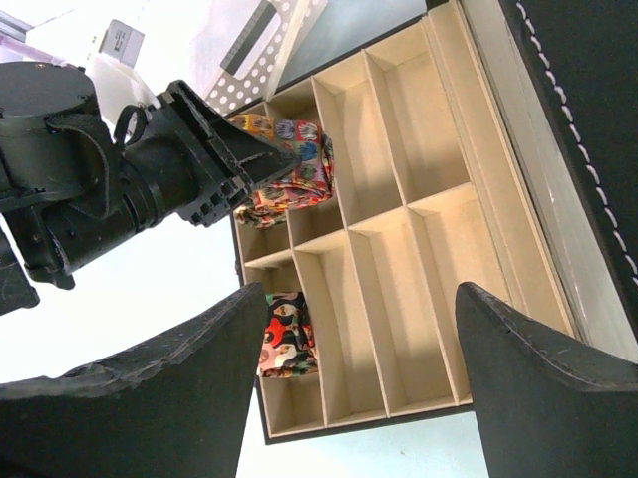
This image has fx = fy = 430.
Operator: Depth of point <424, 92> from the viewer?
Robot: I'd say 41.3 cm.
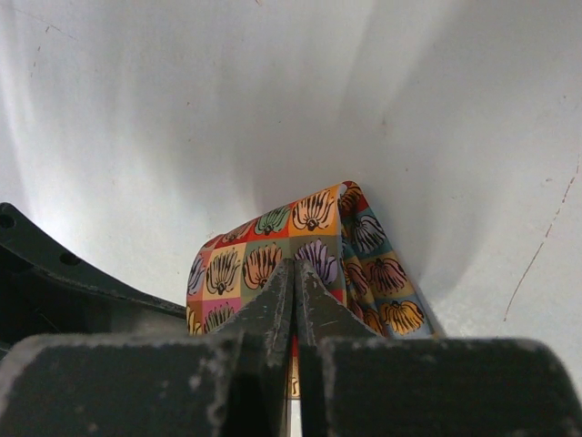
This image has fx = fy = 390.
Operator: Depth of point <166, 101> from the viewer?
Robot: I'd say 21.0 cm.
